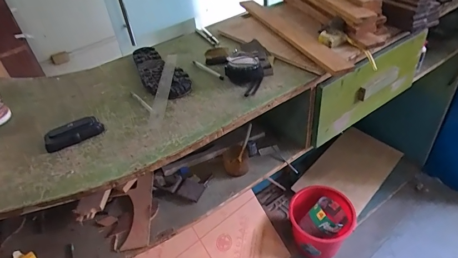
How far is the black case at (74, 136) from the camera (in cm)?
61.9
